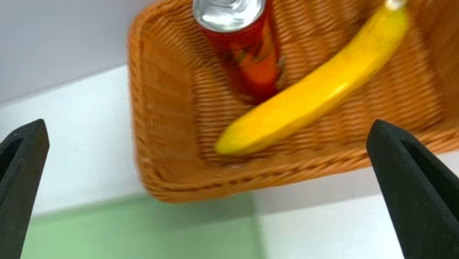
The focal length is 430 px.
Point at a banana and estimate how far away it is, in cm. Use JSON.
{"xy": [275, 119], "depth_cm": 38.4}
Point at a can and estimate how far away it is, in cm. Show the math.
Pixel: (234, 14)
Endpoints: (208, 42), (274, 26)
Size in pixels = sqrt((274 - 208)^2 + (42 - 26)^2) = 68 px
Real size ≈ 5.1 cm
Depth = focal length * real size / size in pixels = 430 * 5.1 / 68 = 32.2 cm
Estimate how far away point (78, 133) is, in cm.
52.5
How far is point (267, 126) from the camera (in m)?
0.384
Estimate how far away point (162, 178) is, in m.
0.375
